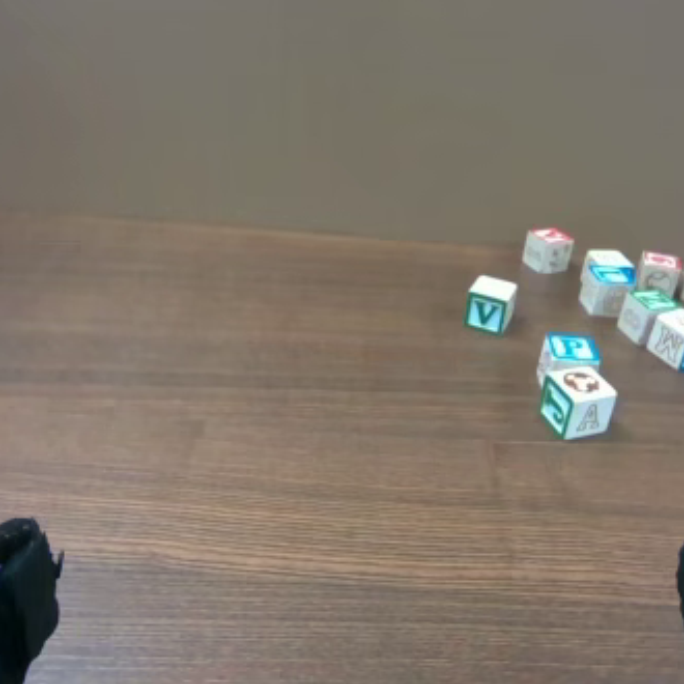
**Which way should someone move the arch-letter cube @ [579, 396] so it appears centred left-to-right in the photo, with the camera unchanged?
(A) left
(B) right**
A

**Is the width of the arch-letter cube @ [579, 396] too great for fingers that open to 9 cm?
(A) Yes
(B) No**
B

